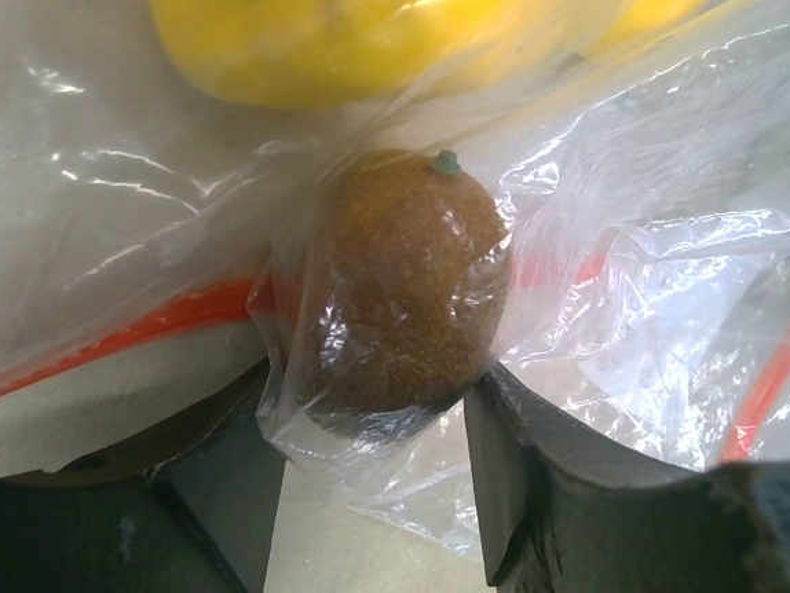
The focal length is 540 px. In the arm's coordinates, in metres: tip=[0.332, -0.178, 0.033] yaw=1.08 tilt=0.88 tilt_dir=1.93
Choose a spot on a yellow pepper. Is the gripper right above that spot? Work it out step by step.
Yellow pepper: pixel (286, 21)
Where the gripper would land: (343, 339)
Error right in the picture ≈ -0.041 m
Error up in the picture ≈ 0.076 m
Picture right, in the arm's axes = (cos(yaw), sin(yaw)) = (cos(1.08), sin(1.08)) = (0.471, 0.882)
Picture up, in the arm's axes = (-sin(yaw), cos(yaw)) = (-0.882, 0.471)
Move = error right * picture right + error up * picture up = -0.041 * (0.471, 0.882) + 0.076 * (-0.882, 0.471) = (-0.086, 0.000) m
Target = tip + move = (0.332, -0.178) + (-0.086, 0.000) = (0.246, -0.178) m
Distance to move = sqrt((-0.086)^2 + 0.000^2) = 0.086 m
Lined up (within 0.02 m)? 0.086 >= 0.02, so no
